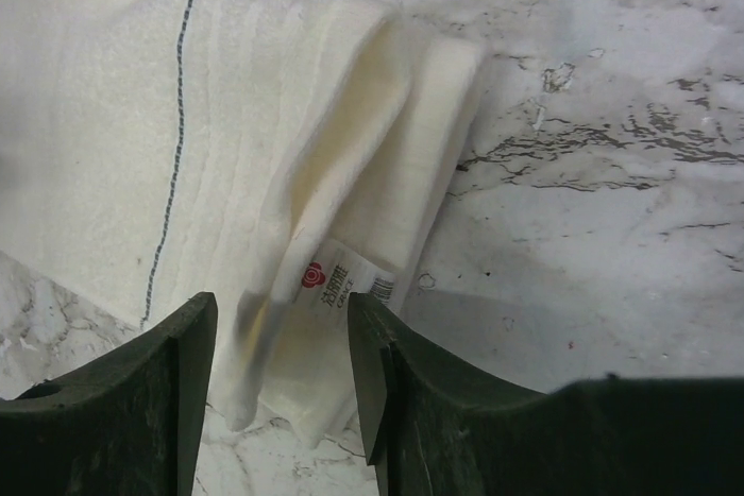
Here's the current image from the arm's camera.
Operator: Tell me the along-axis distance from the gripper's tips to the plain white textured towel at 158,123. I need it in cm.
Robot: 7.2
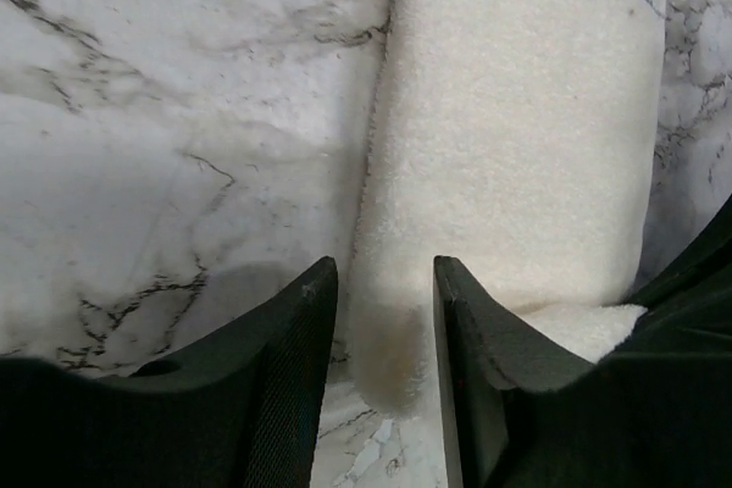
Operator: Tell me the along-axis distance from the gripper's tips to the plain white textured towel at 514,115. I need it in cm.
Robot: 7.0
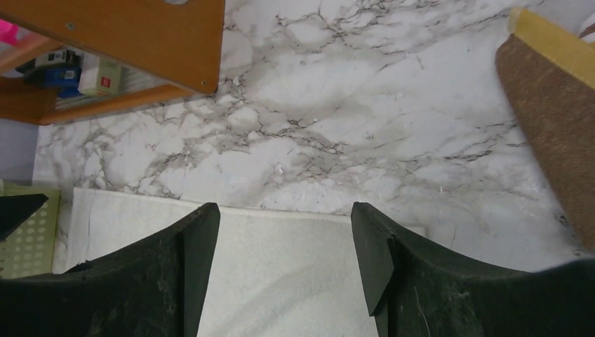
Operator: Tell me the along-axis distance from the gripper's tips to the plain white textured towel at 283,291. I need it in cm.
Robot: 1.5
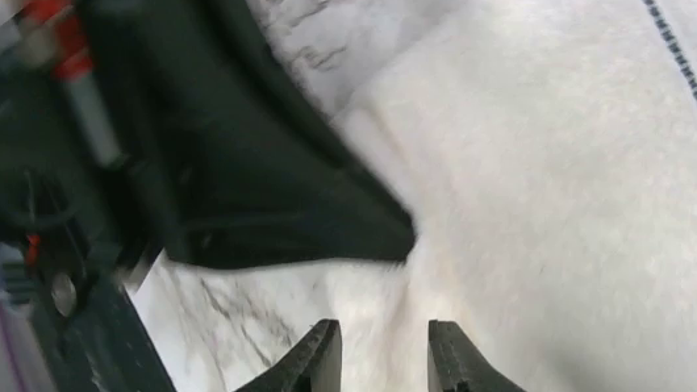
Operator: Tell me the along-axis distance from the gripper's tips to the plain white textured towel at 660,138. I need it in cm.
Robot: 4.6
